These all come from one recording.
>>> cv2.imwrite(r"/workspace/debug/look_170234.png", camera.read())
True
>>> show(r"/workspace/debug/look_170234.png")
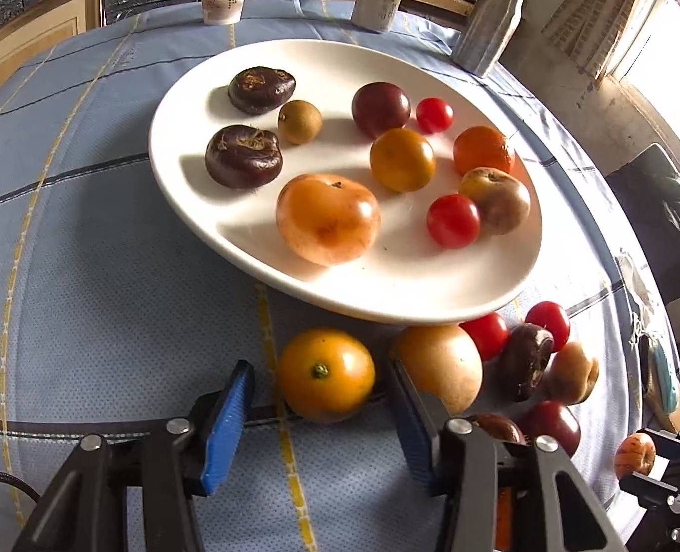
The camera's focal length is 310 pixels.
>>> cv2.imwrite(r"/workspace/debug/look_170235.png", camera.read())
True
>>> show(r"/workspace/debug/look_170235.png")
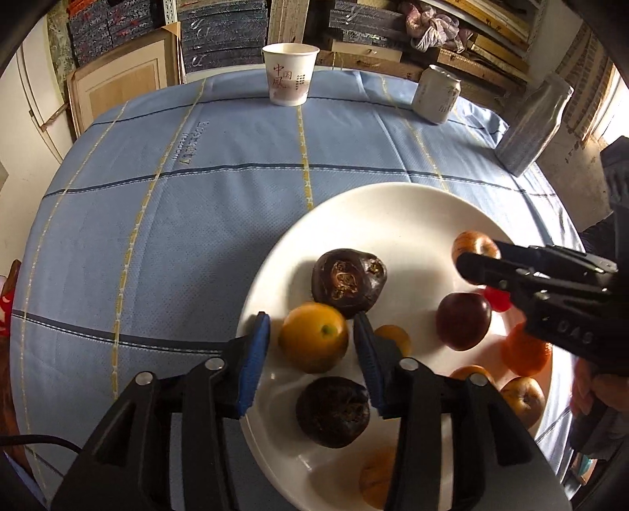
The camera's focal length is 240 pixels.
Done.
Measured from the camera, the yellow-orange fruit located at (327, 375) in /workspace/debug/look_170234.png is 10 cm away.
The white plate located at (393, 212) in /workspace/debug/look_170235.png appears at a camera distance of 17 cm.
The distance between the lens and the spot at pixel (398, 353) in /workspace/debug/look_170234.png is 12 cm.
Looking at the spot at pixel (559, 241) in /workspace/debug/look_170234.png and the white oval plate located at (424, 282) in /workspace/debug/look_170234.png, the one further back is the spot at pixel (559, 241) in /workspace/debug/look_170234.png.
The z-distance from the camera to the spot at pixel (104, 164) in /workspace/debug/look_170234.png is 15 cm.
